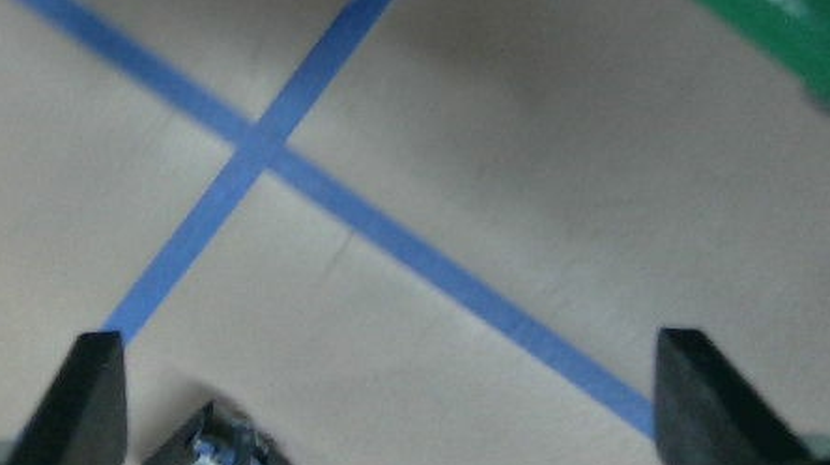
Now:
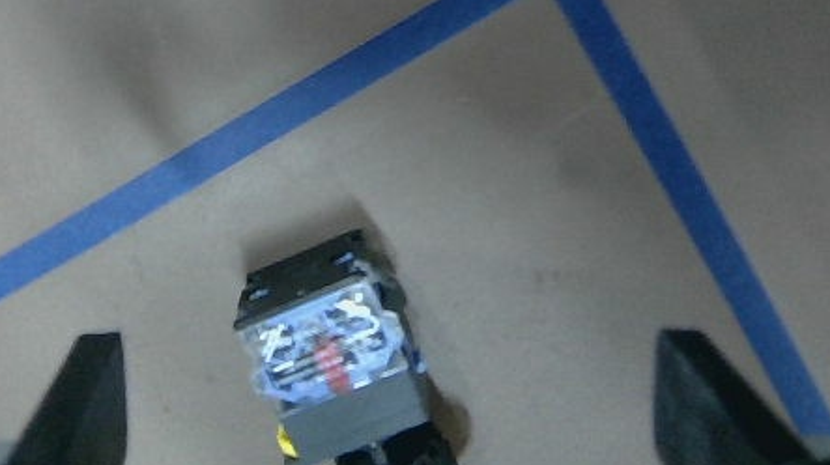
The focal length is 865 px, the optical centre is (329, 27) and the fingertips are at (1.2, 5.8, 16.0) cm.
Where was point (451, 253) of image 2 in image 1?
[290, 391]
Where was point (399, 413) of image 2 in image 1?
out of view
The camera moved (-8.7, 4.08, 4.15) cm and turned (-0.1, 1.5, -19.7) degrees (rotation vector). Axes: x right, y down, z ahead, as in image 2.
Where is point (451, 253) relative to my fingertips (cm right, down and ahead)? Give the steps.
In image 1: (290, 391)
Lens distortion: small
Corrected for the turn = (290, 391) rotated by (0.1, -1.5, 19.7) degrees = (147, 352)
Shift in x = 147 - 451 = -304 px
Pixels from centre = 147 - 329 = -182 px
Depth = (focal length · move right - pixels from centre · move ahead) / shift = (865 · (-8.7) - (-182) · 4.15) / (-304) = (-7525.5 - (-755.3)) / (-304) = -6770.2 / (-304) = 22.3 cm
Right of the camera = (x - centre x) · depth / focal length = (451 - 329) · 22.3 / 865 = 3.1 cm
Down from the camera = (y - centre y) · depth / focal length = (253 - 27) · 22.3 / 865 = 5.8 cm
Offset = (right, down, depth) - fingertips = (3.1, 5.8, 22.3) - (1.2, 5.8, 16.0) = (1.9, 0.0, 6.3) cm
Between the fingers? no
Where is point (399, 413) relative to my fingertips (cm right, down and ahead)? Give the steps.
In image 1: out of view, so can't triangulate
Depth ≈ 19.8 cm
Right of the camera = (x - centre x) · depth / focal length = (399 - 329) · 19.8 / 865 = 1.6 cm
Down from the camera = (y - centre y) · depth / focal length = (413 - 27) · 19.8 / 865 = 8.8 cm
Offset = (right, down, depth) - fingertips = (1.6, 8.8, 19.8) - (1.2, 5.8, 16.0) = (0.4, 3.0, 3.8) cm
Between the fingers? no
